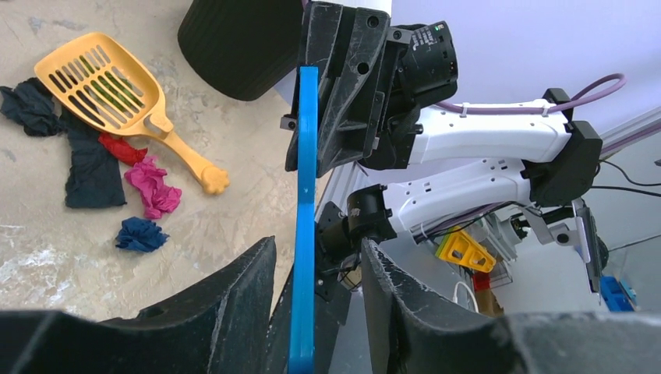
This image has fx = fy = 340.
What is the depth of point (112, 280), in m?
0.333
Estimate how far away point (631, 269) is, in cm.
210.5
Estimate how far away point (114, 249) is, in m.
0.348
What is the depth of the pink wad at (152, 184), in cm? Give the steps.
Real size ≈ 6.5 cm
Endpoints: (141, 162), (167, 212)
Size in the image = sqrt((167 - 141)^2 + (212 - 162)^2) = 56 px
Distance = focal length * real size / size in the image = 340 * 6.5 / 56 = 39.5 cm
